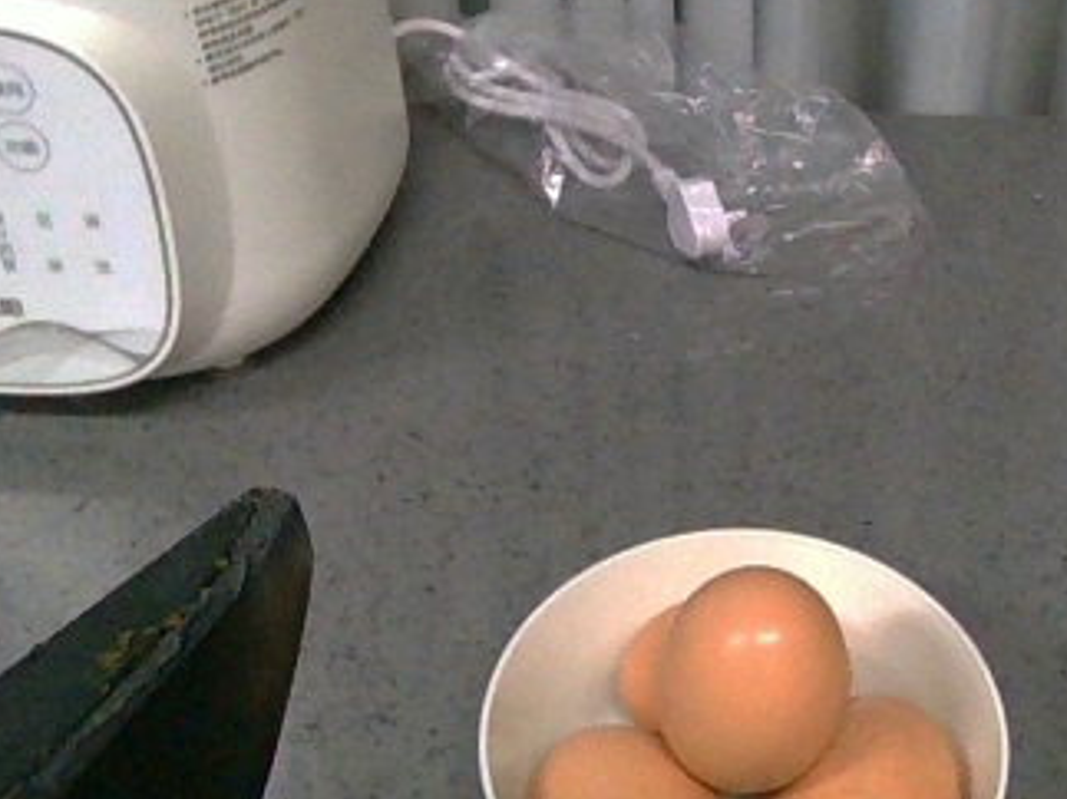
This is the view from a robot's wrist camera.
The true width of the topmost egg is 0.040 m.
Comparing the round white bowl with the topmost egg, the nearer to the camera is the topmost egg.
